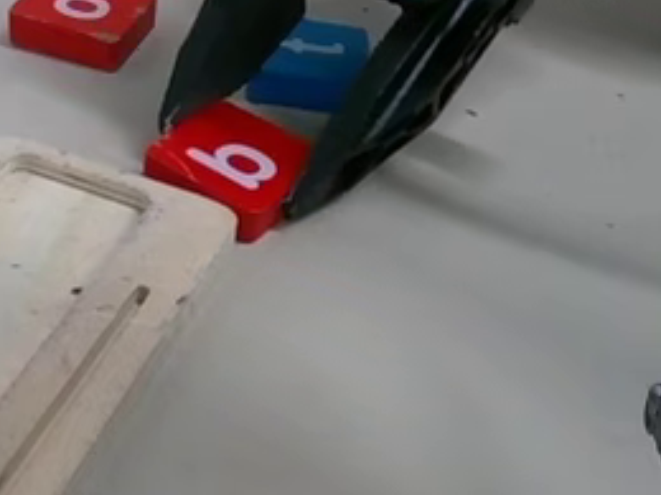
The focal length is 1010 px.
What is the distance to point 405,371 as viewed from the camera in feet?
0.645

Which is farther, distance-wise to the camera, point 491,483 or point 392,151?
point 392,151

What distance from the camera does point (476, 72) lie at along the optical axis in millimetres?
297

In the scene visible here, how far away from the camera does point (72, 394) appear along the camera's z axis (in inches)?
6.78

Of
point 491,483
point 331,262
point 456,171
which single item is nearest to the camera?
point 491,483

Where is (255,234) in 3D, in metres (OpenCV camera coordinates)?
(-0.016, -0.003, 0.218)

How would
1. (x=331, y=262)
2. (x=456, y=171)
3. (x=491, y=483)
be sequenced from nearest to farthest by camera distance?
(x=491, y=483)
(x=331, y=262)
(x=456, y=171)

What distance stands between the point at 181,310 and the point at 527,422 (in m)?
0.070

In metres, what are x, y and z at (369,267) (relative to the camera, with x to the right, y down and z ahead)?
(0.008, 0.005, 0.220)

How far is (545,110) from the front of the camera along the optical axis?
288 mm

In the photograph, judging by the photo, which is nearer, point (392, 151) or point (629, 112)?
point (392, 151)

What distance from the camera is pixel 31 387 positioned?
0.560ft

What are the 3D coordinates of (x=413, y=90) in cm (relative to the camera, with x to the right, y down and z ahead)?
(1.8, -3.4, 22.8)

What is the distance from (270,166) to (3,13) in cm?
10.3

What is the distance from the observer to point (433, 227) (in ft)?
0.773

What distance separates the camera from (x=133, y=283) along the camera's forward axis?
0.648 feet

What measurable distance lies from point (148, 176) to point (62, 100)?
0.041 meters

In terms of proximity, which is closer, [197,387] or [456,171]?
[197,387]

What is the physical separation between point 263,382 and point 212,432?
0.054 feet

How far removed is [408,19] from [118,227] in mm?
82

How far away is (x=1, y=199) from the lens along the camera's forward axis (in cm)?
21.2

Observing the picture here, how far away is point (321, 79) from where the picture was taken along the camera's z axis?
0.862 ft
